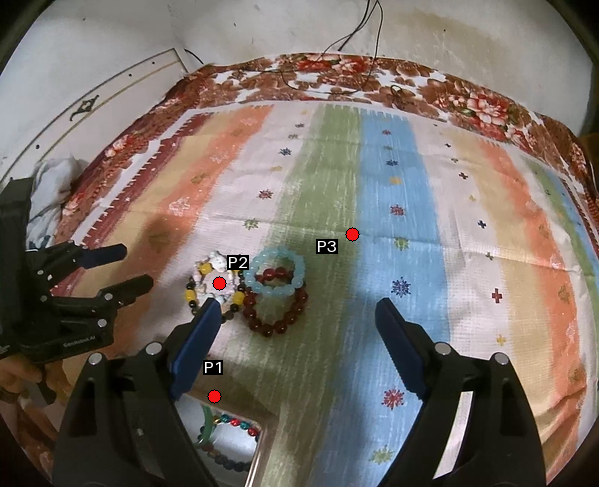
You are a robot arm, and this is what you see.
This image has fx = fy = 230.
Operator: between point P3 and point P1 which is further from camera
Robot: Point P3
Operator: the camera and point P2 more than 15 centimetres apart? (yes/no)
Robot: Yes
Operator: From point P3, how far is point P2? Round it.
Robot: 17 centimetres
